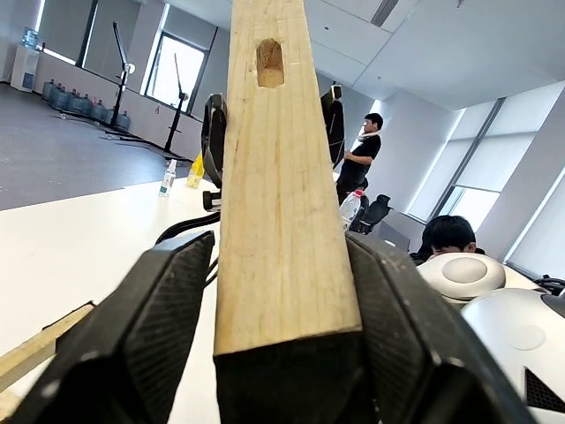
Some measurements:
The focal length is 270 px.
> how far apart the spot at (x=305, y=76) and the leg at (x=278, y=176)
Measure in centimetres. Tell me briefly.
Roughly 5.4 centimeters in a straight line.
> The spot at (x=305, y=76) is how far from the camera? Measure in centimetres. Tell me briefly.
11.9 centimeters, roughly.
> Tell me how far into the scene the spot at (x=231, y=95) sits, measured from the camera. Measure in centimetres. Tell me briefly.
About 11.6 centimeters from the camera.
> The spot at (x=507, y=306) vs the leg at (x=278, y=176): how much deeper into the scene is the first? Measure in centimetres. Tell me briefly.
Depth difference is 9.6 centimeters.
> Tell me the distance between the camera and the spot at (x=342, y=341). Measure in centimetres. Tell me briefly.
Approximately 7.1 centimeters.
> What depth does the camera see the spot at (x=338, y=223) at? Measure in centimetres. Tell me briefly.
About 8.8 centimeters.
